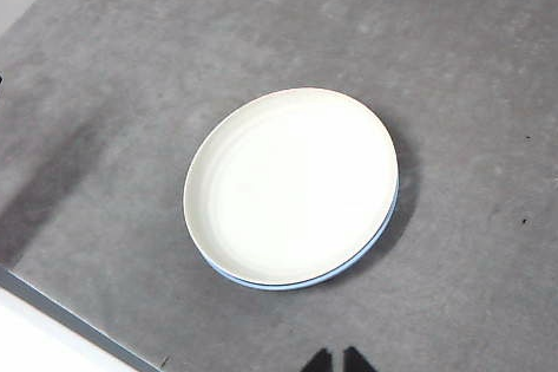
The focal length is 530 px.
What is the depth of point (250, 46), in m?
0.628
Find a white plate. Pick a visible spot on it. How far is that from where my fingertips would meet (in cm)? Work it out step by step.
Where the fingertips would meet: pixel (339, 366), depth ≈ 12.3 cm
White plate: pixel (293, 183), depth ≈ 50.8 cm
Ahead = object depth - fingertip depth = 50.8 - 12.3 = 38.5 cm
Right of the fingertips ≈ -4.1 cm
Down from the fingertips ≈ -8.2 cm
Distance = √(ahead² + right² + down²) = √(38.5² + (-4.1)² + (-8.2)²) = 39.6 cm
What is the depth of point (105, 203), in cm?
56.8
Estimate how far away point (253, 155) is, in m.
0.538
